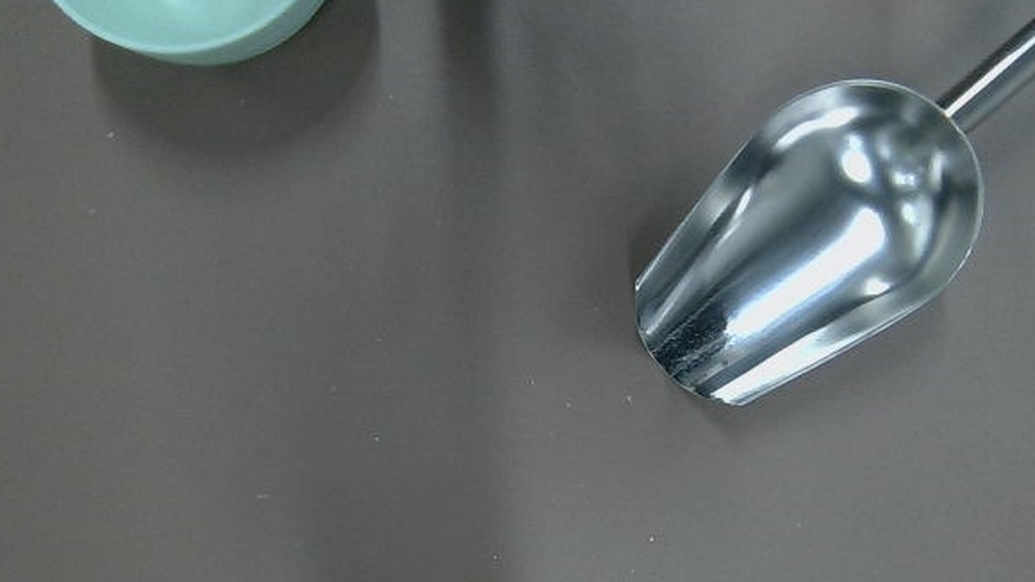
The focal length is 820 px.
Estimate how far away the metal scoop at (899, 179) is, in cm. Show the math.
Actual size ≈ 8.9 cm
Endpoints: (844, 80), (954, 277)
Size in the image = √((954 − 844)² + (277 − 80)²) = 226 px
Depth = focal length × actual size ÷ size in the image = 820 × 8.9 ÷ 226 = 32.3 cm
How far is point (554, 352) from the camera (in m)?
0.371
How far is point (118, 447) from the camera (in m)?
0.375
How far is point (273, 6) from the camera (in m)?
0.371
